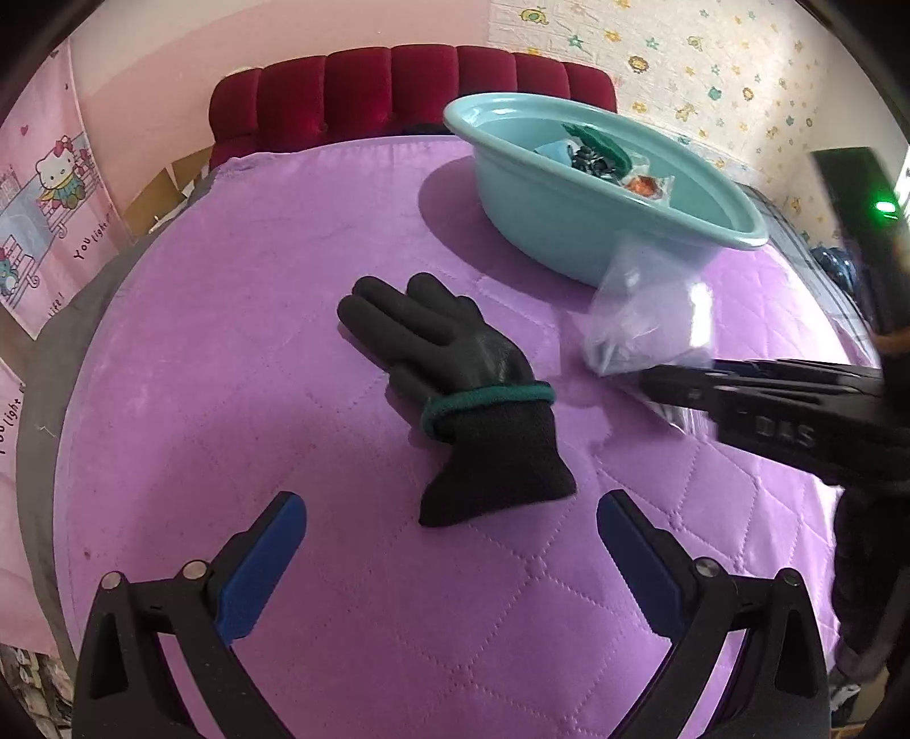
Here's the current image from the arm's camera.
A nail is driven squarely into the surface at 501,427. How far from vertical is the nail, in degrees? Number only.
9
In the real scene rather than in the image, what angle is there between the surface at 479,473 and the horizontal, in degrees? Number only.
36
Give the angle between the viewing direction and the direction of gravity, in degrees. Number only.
34
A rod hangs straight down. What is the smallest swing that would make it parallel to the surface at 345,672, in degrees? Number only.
90
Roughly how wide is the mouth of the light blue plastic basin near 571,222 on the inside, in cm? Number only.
26.1
